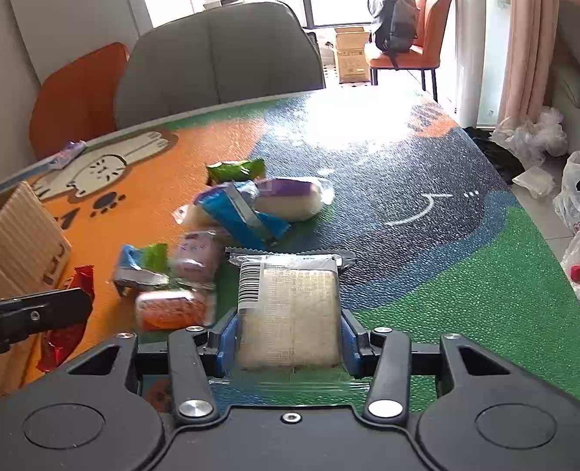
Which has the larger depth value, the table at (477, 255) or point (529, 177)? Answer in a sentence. Measured from the camera, the farther of the table at (477, 255) and point (529, 177) is point (529, 177).
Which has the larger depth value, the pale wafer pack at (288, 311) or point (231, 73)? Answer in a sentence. Measured from the camera, the farther of the pale wafer pack at (288, 311) and point (231, 73) is point (231, 73).
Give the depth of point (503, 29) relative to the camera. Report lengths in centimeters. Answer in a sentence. The estimated depth of point (503, 29) from the camera is 116.0 centimeters.
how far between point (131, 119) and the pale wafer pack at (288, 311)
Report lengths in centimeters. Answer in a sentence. The distance separating point (131, 119) and the pale wafer pack at (288, 311) is roughly 68.2 centimeters.
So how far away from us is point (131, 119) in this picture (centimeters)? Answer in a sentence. In this image, the depth of point (131, 119) is roughly 63.1 centimeters.
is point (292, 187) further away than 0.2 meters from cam yes
